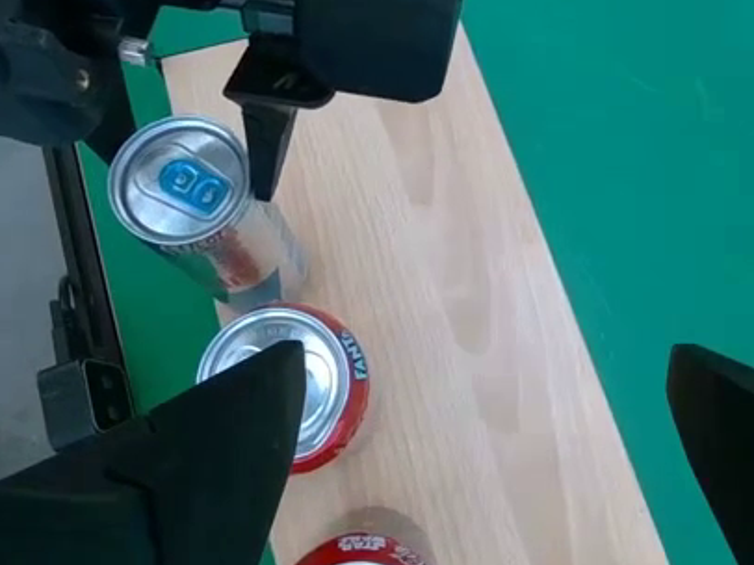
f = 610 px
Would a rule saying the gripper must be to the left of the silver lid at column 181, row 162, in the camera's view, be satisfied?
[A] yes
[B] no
B
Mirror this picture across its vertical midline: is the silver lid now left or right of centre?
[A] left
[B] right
B
